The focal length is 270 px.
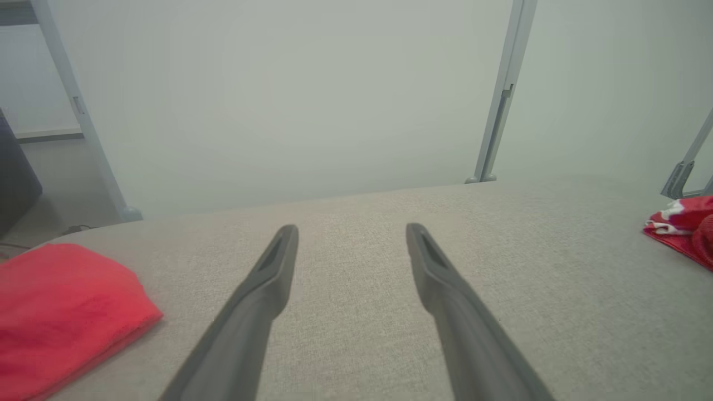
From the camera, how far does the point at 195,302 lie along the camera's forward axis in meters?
0.245

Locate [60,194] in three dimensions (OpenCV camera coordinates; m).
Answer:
(-1.497, -0.094, 1.315)

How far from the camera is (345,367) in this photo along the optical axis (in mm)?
198

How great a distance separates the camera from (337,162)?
2.419ft

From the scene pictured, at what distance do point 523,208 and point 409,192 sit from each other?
173mm

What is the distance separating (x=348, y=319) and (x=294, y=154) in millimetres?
548

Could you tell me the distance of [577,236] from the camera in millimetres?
338

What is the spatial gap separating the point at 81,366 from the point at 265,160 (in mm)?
564

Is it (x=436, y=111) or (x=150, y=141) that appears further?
(x=436, y=111)

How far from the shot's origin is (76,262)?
0.257 m

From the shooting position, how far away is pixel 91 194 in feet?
4.361

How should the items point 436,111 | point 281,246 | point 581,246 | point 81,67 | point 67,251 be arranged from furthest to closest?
point 436,111 > point 81,67 > point 581,246 > point 67,251 > point 281,246

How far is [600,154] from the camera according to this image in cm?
95.3

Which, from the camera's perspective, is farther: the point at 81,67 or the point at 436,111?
the point at 436,111

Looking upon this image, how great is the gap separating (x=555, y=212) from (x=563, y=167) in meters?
0.712

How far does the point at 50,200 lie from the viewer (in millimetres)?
1267

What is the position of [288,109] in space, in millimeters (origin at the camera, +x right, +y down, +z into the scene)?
(-159, -243, 642)

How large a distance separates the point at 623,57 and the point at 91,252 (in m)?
1.313

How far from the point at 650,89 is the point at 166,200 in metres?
1.539

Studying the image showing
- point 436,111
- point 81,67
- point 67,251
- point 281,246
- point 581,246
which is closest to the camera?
point 281,246

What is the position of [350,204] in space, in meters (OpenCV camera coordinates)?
(-0.008, -0.013, 0.416)

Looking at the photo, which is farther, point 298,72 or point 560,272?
point 298,72

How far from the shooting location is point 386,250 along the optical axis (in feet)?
1.017
